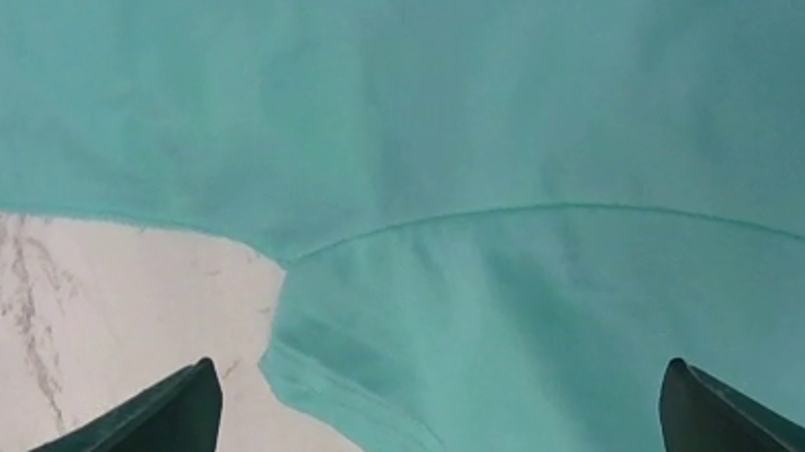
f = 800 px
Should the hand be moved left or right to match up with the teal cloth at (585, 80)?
right

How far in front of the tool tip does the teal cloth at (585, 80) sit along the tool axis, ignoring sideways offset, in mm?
The teal cloth at (585, 80) is 93 mm ahead.

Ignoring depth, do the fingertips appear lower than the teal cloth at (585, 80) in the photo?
Yes.

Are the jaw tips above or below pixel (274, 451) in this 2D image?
In the 2D image, the jaw tips are above pixel (274, 451).

